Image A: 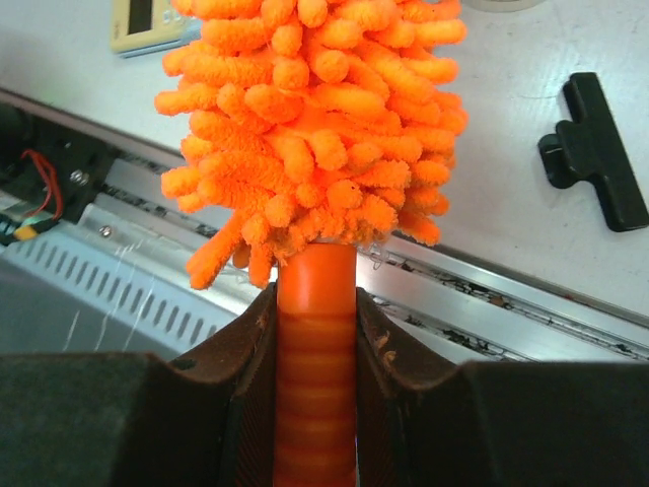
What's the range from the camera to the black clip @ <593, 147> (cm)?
~23.1cm
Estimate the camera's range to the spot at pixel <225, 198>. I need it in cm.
~10.4cm
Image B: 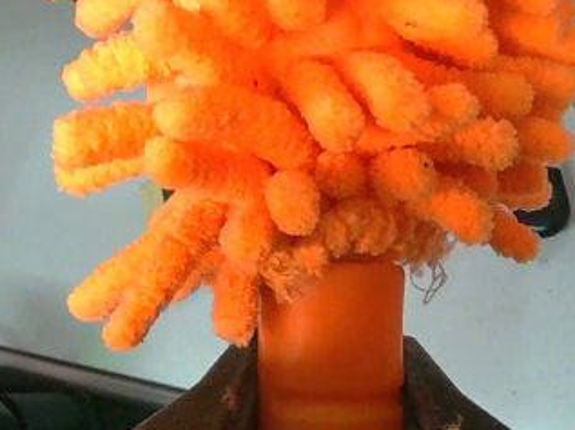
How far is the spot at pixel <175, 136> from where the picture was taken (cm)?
~9.5cm
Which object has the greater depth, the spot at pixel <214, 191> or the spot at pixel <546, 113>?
The spot at pixel <546, 113>
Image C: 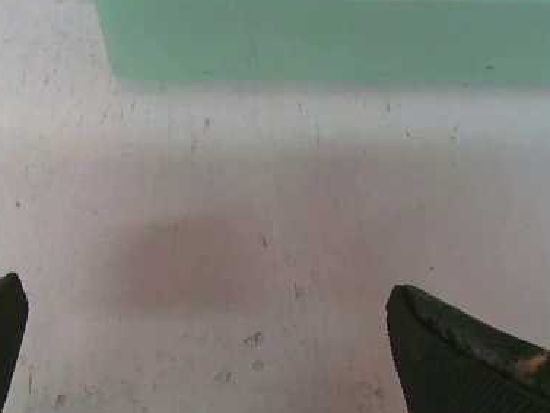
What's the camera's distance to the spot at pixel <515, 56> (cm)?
~21.9cm
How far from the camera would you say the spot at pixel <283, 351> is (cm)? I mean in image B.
~11.0cm
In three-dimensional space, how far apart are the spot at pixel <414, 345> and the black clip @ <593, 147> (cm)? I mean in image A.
~21.2cm
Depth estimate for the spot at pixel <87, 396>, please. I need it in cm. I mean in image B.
~47.9cm
